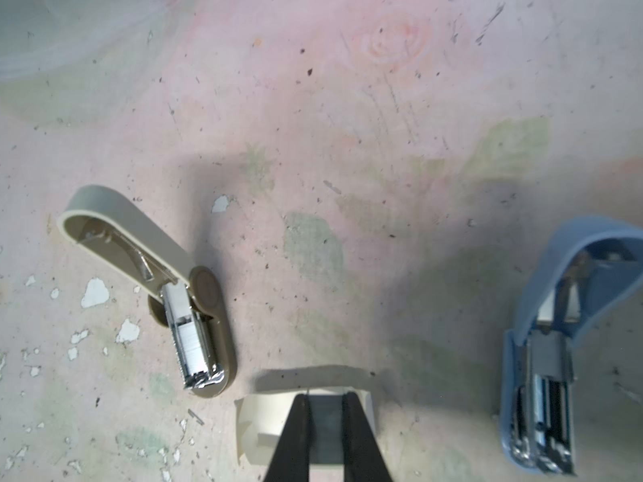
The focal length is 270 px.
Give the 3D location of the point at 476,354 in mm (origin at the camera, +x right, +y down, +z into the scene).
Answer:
(78, 54, 135)

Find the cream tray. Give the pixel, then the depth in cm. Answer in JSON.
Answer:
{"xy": [260, 421], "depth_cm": 14.7}

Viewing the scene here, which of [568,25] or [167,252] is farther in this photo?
[568,25]

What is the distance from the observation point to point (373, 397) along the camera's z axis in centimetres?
13.9

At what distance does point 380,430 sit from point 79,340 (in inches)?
7.62

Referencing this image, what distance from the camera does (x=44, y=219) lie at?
193 mm

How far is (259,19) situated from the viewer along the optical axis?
0.189 m

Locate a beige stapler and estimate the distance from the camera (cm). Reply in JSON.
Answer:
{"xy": [202, 292], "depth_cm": 14.5}

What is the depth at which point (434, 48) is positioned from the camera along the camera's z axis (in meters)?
0.165

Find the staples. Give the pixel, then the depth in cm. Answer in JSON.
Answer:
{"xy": [324, 430], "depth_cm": 8.3}

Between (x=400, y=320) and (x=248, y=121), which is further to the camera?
(x=248, y=121)

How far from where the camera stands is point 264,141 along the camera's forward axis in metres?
0.174

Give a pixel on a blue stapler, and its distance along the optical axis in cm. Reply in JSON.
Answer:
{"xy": [548, 354], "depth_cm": 11.8}

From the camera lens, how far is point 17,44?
0.224 meters

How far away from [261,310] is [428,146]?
0.130m

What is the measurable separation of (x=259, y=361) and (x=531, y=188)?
6.77 inches

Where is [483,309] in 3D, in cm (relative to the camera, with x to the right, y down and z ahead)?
(8.3, 3.3, 13.8)

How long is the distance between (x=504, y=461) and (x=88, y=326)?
24.9 cm

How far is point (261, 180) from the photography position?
0.558 ft

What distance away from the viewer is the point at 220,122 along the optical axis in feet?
0.597

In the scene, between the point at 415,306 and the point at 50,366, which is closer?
the point at 415,306
